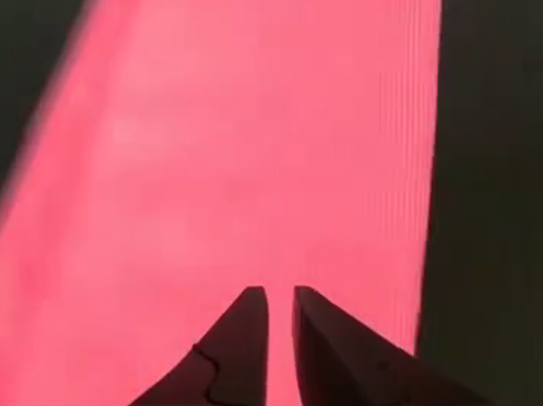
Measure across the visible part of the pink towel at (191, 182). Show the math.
Physical size ≈ 16.8 cm
Edges: (27, 143), (423, 239)
Apparent size = sqrt((423 - 27)^2 + (239 - 143)^2) = 407 px
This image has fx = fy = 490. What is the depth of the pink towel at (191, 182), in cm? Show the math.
Distance from the camera = focal length * physical size / apparent size = 490 * 16.8 / 407 = 20.2 cm
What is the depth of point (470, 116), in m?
0.209
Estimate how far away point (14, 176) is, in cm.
20.2
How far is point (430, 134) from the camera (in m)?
0.206
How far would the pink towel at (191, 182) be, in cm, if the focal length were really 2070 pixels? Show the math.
Distance from the camera = focal length * physical size / apparent size = 2070 * 16.8 / 407 = 85.4 cm
